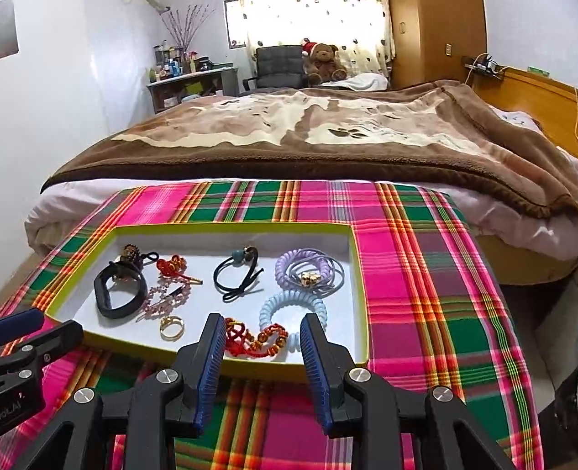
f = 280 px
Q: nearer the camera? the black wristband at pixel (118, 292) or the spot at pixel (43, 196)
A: black wristband at pixel (118, 292)
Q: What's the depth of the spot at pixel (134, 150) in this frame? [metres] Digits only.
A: 0.730
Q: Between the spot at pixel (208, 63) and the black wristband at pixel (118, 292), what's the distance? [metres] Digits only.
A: 2.580
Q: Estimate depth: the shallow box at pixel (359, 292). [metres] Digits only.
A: 0.212
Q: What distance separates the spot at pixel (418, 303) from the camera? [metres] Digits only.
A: 0.226
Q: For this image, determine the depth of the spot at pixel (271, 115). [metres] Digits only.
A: 1.068
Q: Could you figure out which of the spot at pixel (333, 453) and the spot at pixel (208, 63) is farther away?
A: spot at pixel (208, 63)
